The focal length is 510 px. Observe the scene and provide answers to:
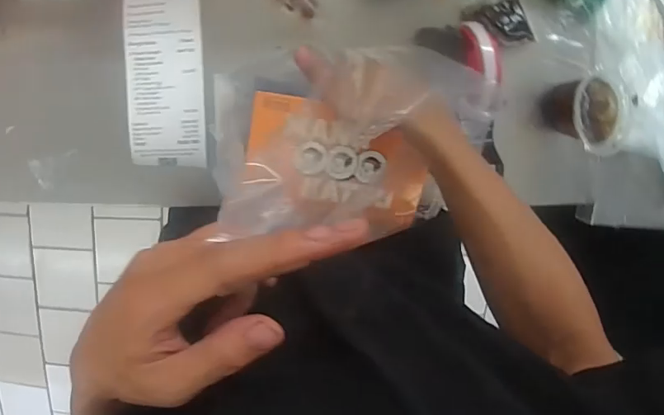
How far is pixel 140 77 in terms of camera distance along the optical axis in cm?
48.0

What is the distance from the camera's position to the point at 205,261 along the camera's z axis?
8.11 inches

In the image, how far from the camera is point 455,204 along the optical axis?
0.38 m

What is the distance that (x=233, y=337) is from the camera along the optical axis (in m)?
0.21

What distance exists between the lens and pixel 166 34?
18.65 inches

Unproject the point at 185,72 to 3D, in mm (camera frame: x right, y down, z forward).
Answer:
(-146, -138, 487)

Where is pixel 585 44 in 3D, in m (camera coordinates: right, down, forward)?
(0.329, -0.189, 0.556)

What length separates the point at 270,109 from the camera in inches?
17.75

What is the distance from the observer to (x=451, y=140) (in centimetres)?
37.2

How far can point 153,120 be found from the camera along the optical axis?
49.6 centimetres

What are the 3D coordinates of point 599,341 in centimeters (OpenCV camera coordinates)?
(20.7, 9.8, 33.5)

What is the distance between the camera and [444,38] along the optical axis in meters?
0.54
